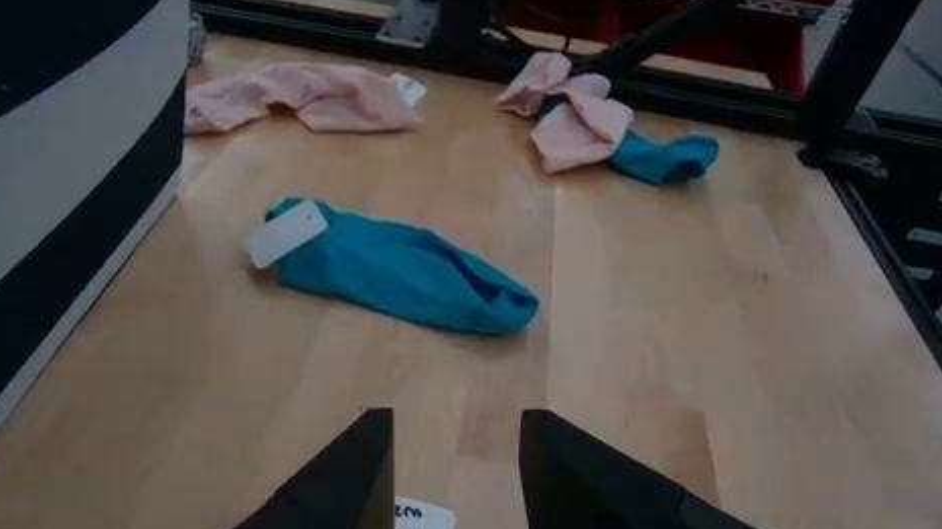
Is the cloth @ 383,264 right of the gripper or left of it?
left
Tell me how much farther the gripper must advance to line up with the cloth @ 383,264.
approx. 11.5 inches
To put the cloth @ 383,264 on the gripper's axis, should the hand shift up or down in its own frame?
down
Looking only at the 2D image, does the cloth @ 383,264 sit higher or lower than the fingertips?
higher
